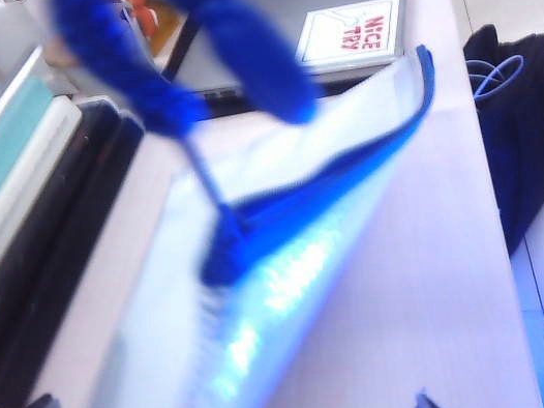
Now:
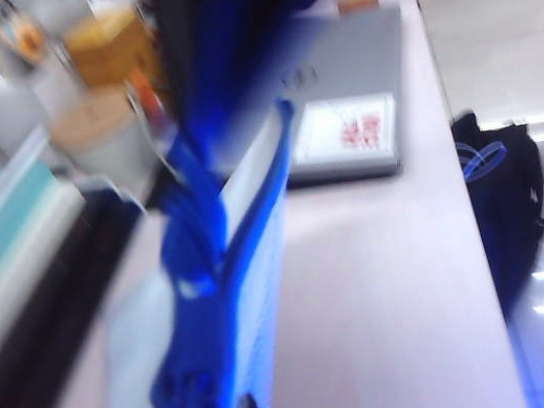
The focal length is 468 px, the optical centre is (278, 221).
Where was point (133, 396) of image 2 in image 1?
[137, 295]
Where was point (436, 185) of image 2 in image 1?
[439, 85]
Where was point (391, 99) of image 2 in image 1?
[397, 2]
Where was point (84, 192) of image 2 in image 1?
[82, 109]
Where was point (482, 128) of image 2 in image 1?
[500, 42]
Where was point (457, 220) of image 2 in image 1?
[458, 118]
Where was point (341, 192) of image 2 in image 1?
[341, 98]
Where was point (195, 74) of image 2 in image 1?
moved
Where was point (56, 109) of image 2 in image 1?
[51, 27]
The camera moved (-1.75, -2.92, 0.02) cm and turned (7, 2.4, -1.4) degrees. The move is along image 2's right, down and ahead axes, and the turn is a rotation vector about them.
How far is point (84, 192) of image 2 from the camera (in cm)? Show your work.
In image 1: (82, 109)
Lens distortion: small
With the camera's turn undone = (82, 109) rotated by (-7, -2.4, 1.4) degrees = (65, 162)
Parallax in y = 162 - 192 = -30 px
Pixels from centre = 162 - 221 = -59 px
Depth = (focal length * move down - pixels from centre * move ahead) / parallax = (468 * (-2.92) - (-59) * 0.02) / (-30) = (-1366.56 - (-1.18)) / (-30) = -1365.38 / (-30) = 45.5 cm
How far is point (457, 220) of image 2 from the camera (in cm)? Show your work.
In image 1: (458, 118)
Lens distortion: small
With the camera's turn undone = (458, 118) rotated by (-7, -2.4, 1.4) degrees = (434, 182)
Parallax in y = 182 - 220 = -38 px
Pixels from centre = 182 - 221 = -39 px
Depth = (focal length * move down - pixels from centre * move ahead) / parallax = (468 * (-2.92) - (-39) * 0.02) / (-38) = (-1366.56 - (-0.78)) / (-38) = -1365.78 / (-38) = 35.9 cm
